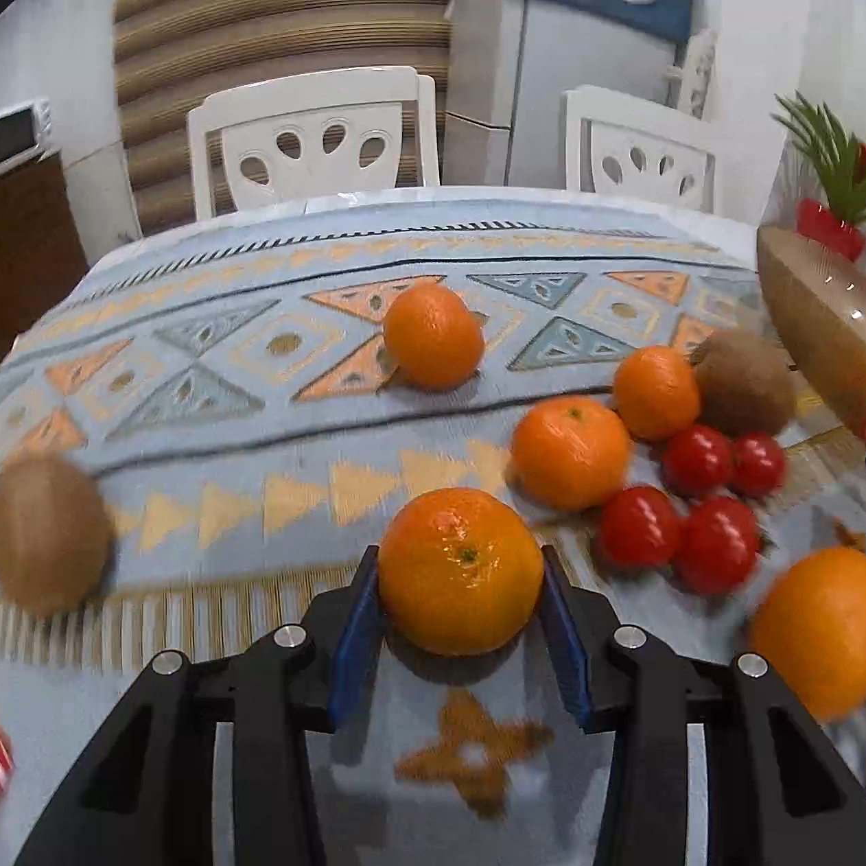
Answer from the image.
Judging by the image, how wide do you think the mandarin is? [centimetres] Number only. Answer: 4.1
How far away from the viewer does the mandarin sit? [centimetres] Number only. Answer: 9.2
